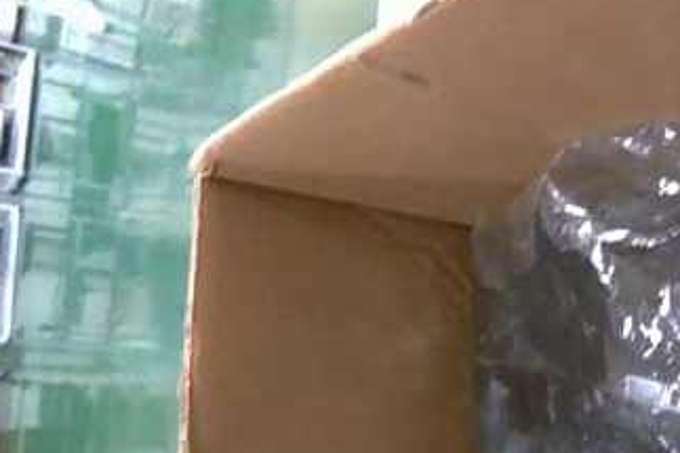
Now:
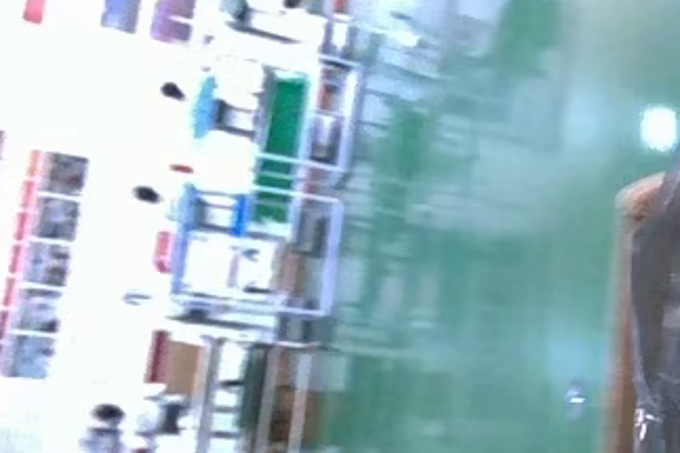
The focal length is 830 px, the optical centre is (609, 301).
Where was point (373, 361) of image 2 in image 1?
[73, 389]
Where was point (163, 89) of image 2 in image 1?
out of view
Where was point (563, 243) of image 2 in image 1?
hidden
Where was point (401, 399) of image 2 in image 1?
[111, 429]
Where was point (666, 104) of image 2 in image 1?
hidden
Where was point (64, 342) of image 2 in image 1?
out of view
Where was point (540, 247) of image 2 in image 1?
hidden
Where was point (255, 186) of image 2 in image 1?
out of view
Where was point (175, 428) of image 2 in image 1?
out of view
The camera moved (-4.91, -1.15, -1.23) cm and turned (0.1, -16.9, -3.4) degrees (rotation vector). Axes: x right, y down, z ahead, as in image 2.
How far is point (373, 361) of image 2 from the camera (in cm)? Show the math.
Match in image 1: (73, 389)
Lens distortion: too large to triangulate
Depth by eye: about 451.1 cm
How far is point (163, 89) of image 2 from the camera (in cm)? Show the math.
Match in image 1: out of view, so can't triangulate
Depth by eye: about 612.7 cm
